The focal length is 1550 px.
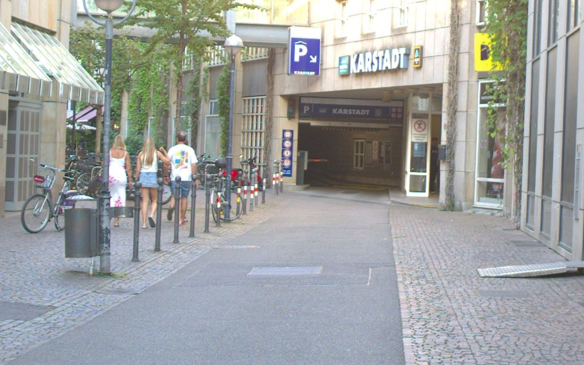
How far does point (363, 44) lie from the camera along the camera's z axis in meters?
46.9

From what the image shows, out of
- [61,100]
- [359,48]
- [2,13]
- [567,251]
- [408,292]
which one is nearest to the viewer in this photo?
[408,292]

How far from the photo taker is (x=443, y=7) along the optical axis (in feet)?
135

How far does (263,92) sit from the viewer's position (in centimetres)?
5777

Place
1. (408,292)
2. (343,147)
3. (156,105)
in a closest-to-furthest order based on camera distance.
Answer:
1. (408,292)
2. (343,147)
3. (156,105)

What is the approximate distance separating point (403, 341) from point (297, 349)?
97cm

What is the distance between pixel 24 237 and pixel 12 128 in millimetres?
5414

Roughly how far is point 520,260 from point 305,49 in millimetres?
28444

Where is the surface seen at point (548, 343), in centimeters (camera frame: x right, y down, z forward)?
(200, 124, 1212)

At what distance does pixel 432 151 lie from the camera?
1798 inches

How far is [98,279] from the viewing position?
17.9 meters

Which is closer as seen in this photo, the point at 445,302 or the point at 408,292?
the point at 445,302

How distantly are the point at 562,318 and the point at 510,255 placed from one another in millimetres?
7840

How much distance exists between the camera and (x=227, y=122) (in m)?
62.6

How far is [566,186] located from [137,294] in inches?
340

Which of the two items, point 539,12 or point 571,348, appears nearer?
point 571,348

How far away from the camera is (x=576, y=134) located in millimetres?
22279

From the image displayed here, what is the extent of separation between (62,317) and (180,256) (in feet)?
25.7

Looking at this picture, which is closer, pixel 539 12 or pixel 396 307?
pixel 396 307

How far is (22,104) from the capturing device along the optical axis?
98.1 ft

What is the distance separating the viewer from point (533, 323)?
13534 mm

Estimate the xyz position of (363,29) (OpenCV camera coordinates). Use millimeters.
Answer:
(2172, -4601, 47019)

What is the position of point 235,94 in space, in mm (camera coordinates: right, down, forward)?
(-2125, -3305, 58750)
